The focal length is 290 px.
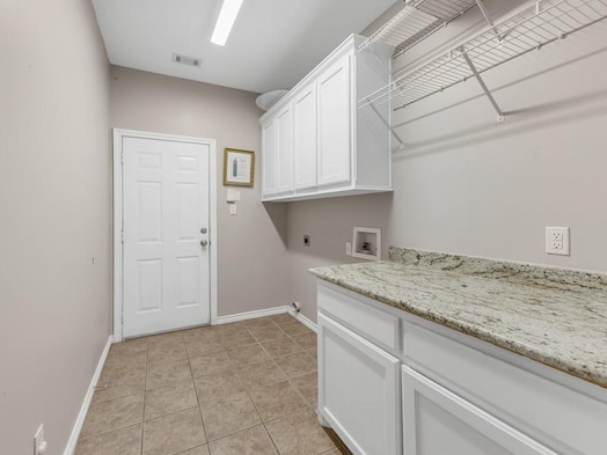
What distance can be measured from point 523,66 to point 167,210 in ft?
9.03

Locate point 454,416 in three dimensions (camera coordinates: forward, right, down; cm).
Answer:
(92, 45, 57)

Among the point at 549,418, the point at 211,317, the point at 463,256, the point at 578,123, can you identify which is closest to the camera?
the point at 549,418

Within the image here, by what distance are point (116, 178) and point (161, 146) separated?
1.67 ft

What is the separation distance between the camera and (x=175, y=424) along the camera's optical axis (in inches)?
62.3

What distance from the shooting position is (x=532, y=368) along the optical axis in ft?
2.45

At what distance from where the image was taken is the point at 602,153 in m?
1.15

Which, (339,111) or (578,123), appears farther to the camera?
(339,111)

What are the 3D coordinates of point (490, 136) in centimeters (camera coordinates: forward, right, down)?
(148, 89, -44)

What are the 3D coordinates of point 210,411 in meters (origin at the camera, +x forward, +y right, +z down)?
(1.69, -0.56, 1.09)

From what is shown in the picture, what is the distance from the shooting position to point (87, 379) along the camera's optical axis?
172 centimetres

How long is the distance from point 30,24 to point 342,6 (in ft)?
5.67

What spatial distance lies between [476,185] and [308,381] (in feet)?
5.25

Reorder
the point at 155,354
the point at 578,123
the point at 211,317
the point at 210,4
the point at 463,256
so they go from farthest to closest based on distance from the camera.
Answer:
the point at 211,317 > the point at 155,354 > the point at 210,4 > the point at 463,256 > the point at 578,123

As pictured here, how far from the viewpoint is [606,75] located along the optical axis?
1133 mm

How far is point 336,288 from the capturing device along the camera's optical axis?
1.44m

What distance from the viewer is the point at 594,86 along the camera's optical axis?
1.16 m

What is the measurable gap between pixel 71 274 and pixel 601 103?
2.41m

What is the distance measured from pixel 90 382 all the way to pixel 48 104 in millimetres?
1686

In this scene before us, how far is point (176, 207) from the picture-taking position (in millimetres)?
2803

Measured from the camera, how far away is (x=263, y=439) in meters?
1.51

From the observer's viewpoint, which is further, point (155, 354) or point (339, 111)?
point (155, 354)

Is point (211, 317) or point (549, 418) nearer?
point (549, 418)
